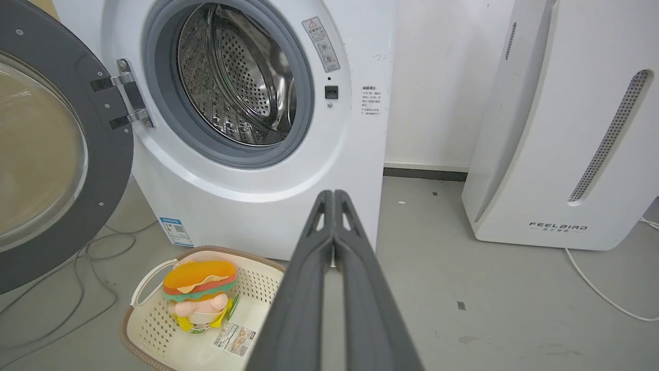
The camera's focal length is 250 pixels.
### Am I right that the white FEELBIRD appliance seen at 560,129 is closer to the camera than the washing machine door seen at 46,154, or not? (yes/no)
no

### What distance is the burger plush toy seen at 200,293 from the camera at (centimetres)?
around 51.1 cm

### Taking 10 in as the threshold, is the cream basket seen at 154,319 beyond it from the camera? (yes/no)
yes

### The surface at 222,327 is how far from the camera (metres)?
around 0.568 m

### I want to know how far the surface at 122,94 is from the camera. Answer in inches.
around 19.0 in

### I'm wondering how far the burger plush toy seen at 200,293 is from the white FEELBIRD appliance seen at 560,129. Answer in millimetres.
around 816 mm

